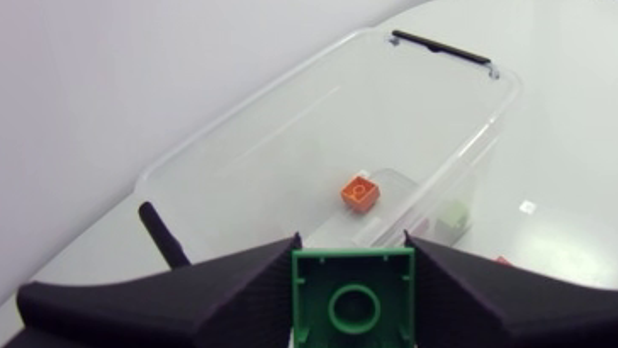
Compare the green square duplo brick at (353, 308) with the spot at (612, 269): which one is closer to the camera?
Closer: the green square duplo brick at (353, 308)
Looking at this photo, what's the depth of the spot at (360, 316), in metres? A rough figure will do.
Looks like 0.09 metres.
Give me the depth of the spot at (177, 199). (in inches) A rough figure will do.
Somewhere near 12 inches.
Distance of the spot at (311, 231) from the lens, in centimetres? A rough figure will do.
Its depth is about 43 centimetres.
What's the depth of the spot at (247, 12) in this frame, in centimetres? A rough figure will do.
That's 58 centimetres.
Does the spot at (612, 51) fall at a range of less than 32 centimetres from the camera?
nope
